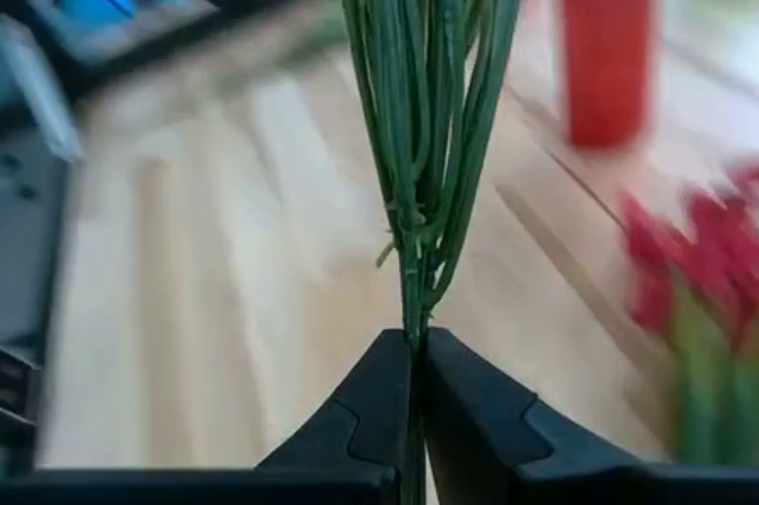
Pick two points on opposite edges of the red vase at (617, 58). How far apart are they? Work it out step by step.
True size ≈ 5.0 cm
Opposite edges: (560, 58), (653, 58)
Size in the image = 653 - 560 = 93 px
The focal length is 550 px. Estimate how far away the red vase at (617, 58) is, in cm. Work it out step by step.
Distance = focal length × true size / size in the image = 550 × 5.0 / 93 = 29.6 cm
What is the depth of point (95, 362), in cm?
36.1
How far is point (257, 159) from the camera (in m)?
0.46
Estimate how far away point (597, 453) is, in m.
0.06
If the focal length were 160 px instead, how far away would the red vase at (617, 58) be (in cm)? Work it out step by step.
Distance = focal length × true size / size in the image = 160 × 5.0 / 93 = 8.6 cm
